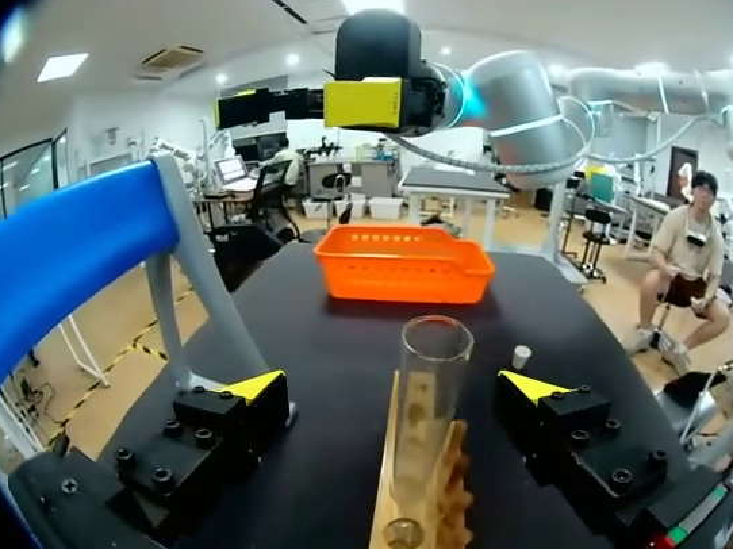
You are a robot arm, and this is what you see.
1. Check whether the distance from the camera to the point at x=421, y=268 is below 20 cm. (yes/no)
No.
